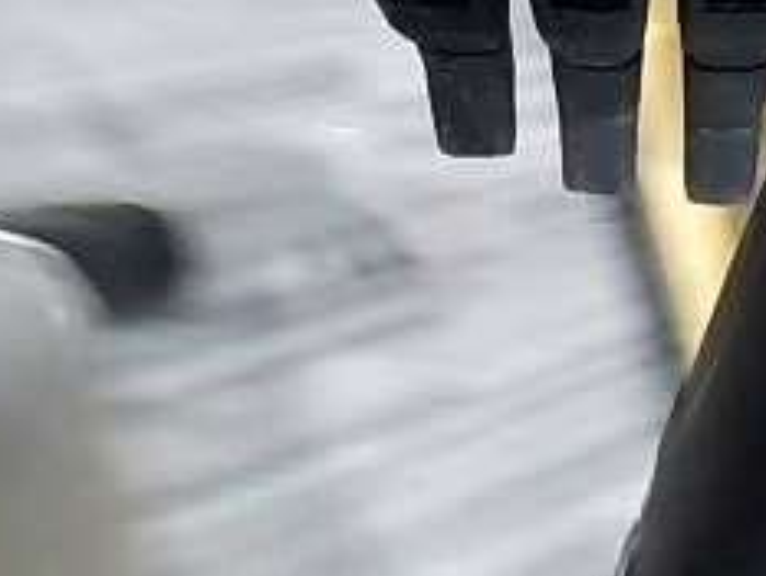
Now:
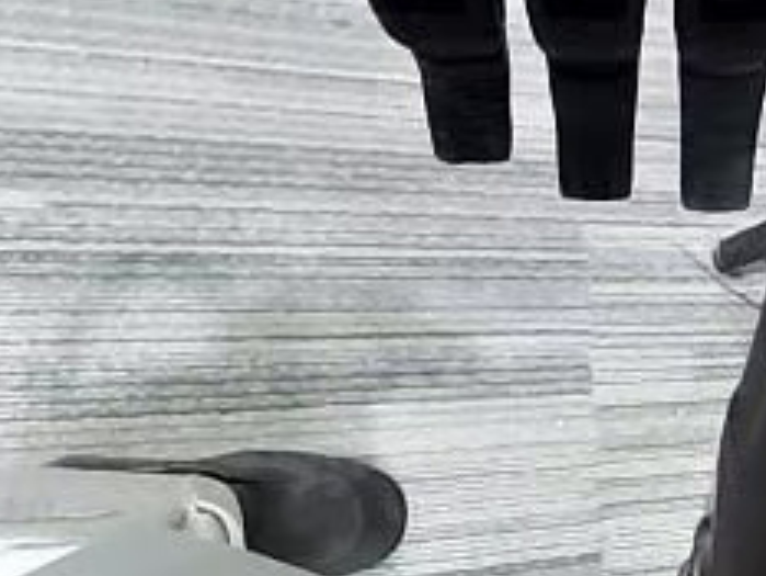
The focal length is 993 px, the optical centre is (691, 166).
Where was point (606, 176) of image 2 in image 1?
on the gripper
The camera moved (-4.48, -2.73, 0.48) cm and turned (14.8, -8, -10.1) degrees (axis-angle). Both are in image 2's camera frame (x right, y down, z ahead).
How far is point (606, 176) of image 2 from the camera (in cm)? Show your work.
Match in image 1: it moves with the camera, so can't triangulate
Estimated depth ≈ 18.0 cm
